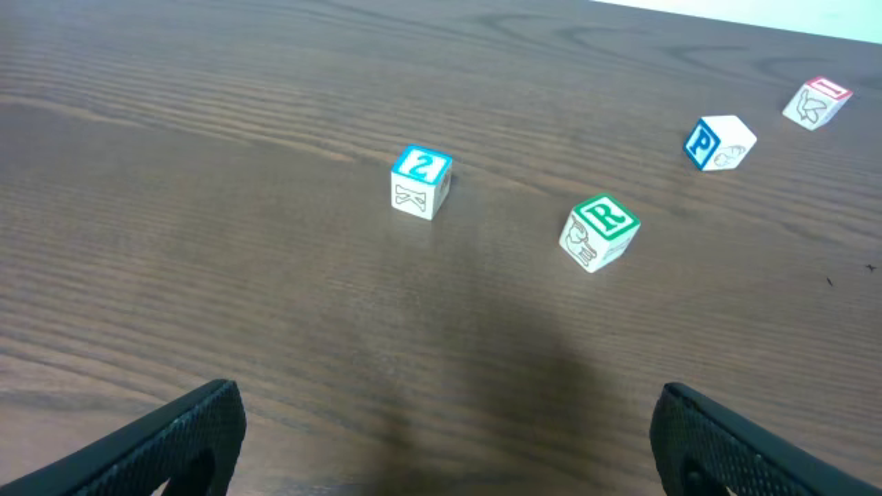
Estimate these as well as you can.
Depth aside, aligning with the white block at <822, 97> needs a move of 31 centimetres right and 2 centimetres up.
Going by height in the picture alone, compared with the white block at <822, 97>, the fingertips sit lower.
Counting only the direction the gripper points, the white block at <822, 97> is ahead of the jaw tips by 32 centimetres.
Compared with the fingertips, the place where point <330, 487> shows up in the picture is lower.
